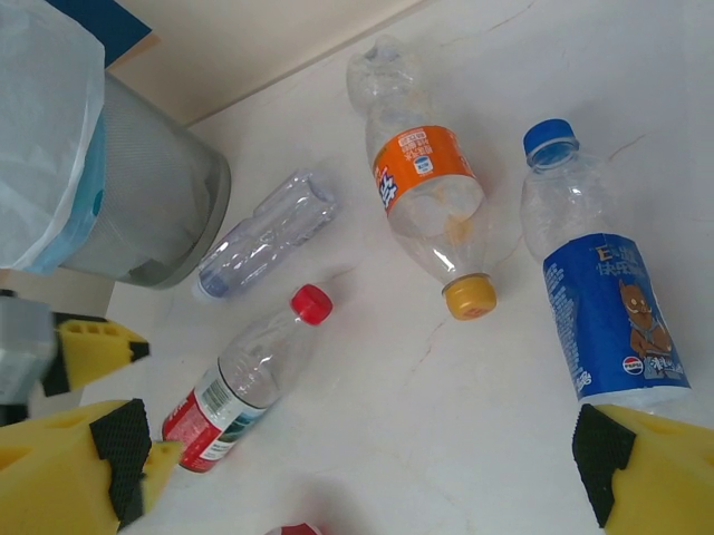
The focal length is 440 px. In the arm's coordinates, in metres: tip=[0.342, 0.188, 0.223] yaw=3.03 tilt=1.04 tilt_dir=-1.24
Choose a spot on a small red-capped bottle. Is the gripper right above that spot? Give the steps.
Small red-capped bottle: at (259, 367)
Where the gripper would land: (572, 450)
Gap right in the image ≈ -0.223 m
Gap up in the image ≈ 0.067 m
Image right, in the arm's axes = (cos(yaw), sin(yaw)) = (cos(3.03), sin(3.03)) = (-0.994, 0.111)
Image up, in the arm's axes = (-sin(yaw), cos(yaw)) = (-0.111, -0.994)
Move = gap right × image right + gap up × image up = -0.223 × (-0.994, 0.111) + 0.067 × (-0.111, -0.994) = (0.214, -0.091) m
New position = tip + move = (0.342, 0.188) + (0.214, -0.091) = (0.556, 0.097) m
Length of the move = √(0.214² + (-0.091)²) = 0.233 m
Lined up (within 0.02 m)? 0.233 ≥ 0.02, so no
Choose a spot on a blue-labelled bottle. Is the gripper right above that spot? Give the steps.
Blue-labelled bottle: at (616, 337)
Where the gripper would land: (572, 450)
Gap right in the image ≈ 0.040 m
Gap up in the image ≈ 0.046 m
Image right, in the arm's axes = (cos(yaw), sin(yaw)) = (cos(3.03), sin(3.03)) = (-0.994, 0.111)
Image up, in the arm's axes = (-sin(yaw), cos(yaw)) = (-0.111, -0.994)
Move = gap right × image right + gap up × image up = 0.040 × (-0.994, 0.111) + 0.046 × (-0.111, -0.994) = (-0.045, -0.041) m
New position = tip + move = (0.342, 0.188) + (-0.045, -0.041) = (0.297, 0.147) m
Length of the move = √((-0.045)² + (-0.041)²) = 0.061 m
Lined up (within 0.02 m)? 0.061 ≥ 0.02, so no
